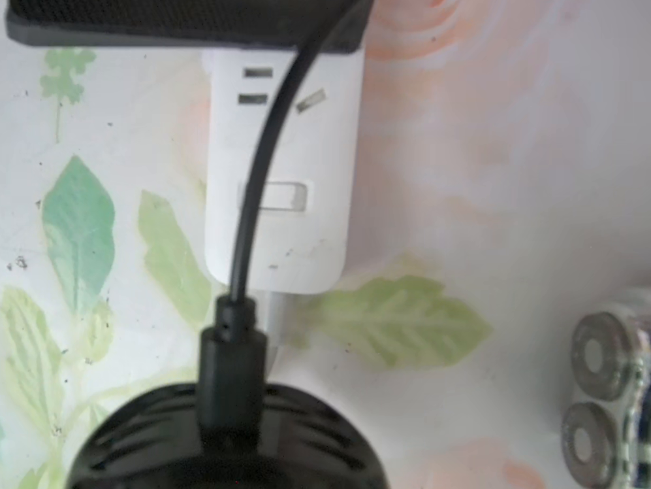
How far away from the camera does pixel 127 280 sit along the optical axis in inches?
5.93

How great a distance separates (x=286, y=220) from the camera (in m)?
0.121

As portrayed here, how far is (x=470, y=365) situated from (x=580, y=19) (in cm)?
9.5

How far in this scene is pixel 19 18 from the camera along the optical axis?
0.078 meters

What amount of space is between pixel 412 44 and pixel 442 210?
0.155ft

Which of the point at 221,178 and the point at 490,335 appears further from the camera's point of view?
the point at 490,335

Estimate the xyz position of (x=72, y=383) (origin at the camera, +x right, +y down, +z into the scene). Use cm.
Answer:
(-10.0, 5.1, 15.4)

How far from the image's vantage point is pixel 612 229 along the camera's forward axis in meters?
0.148

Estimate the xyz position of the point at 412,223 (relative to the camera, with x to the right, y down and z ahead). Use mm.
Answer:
(25, -5, 149)

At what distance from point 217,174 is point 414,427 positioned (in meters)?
0.101

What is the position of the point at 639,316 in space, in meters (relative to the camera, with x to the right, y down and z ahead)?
(0.071, 0.016, 0.121)

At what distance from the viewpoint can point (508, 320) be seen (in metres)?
0.150

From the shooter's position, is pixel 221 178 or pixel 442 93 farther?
pixel 442 93

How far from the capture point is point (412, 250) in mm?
149

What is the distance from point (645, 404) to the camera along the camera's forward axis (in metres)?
0.117

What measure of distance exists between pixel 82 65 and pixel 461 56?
12.4 cm

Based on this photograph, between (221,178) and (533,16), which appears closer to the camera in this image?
(221,178)

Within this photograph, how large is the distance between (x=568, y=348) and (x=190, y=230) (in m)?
0.123

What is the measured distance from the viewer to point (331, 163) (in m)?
0.120

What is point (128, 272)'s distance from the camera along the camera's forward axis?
5.93 inches

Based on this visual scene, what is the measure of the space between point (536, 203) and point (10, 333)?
0.628 feet
